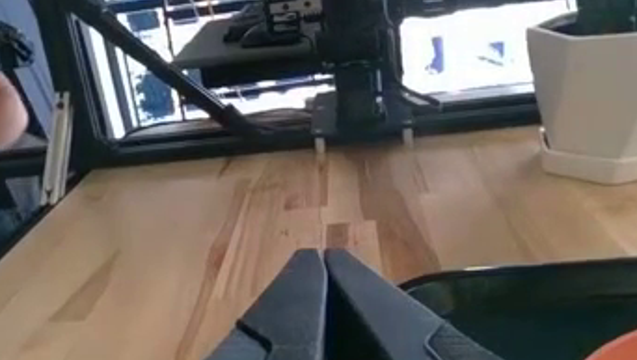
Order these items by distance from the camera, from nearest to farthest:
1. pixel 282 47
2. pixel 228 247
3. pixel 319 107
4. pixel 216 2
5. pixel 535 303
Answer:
pixel 535 303
pixel 228 247
pixel 319 107
pixel 282 47
pixel 216 2

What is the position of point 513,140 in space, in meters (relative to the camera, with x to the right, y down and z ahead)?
(0.220, -0.045, 0.712)

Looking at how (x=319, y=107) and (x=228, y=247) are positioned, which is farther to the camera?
(x=319, y=107)

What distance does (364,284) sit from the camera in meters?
0.090

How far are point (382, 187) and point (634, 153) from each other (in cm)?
22.9

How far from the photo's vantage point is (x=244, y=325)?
7.5 centimetres

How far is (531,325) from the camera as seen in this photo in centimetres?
39.6

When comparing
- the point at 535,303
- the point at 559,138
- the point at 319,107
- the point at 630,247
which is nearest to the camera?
the point at 535,303

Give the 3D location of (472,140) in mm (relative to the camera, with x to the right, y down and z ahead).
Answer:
(178, -46, 727)

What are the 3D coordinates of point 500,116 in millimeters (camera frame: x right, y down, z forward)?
(222, -79, 767)

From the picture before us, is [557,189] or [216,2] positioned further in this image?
[216,2]

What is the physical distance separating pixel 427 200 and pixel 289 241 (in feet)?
0.470

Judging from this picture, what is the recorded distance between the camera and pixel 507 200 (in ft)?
1.877

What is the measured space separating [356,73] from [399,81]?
0.060 metres

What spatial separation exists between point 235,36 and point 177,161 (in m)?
0.570

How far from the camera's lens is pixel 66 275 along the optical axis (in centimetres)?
52.1

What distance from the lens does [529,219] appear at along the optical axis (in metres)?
0.533

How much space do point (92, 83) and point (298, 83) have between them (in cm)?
44.9

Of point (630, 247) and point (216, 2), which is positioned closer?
point (630, 247)

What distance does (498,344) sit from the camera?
38.1 centimetres

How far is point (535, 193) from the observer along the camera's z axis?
0.579m

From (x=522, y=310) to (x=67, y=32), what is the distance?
60.1 cm

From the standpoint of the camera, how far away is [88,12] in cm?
71.8
